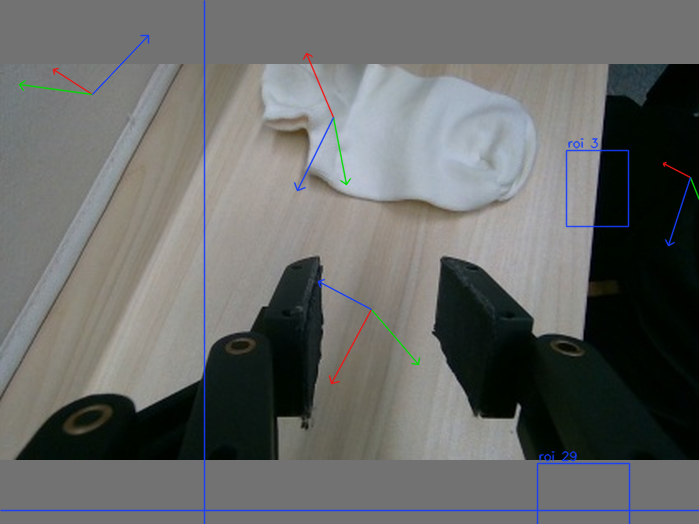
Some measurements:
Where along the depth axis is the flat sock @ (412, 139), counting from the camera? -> approximately 19.4 cm
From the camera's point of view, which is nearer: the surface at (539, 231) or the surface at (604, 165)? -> the surface at (539, 231)
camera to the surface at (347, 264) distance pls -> approximately 17.5 cm
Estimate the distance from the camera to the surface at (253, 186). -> approximately 18.8 cm
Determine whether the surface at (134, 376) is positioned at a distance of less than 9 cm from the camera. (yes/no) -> no
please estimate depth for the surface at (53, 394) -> approximately 15.8 cm
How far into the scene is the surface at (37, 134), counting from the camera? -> approximately 14.5 cm
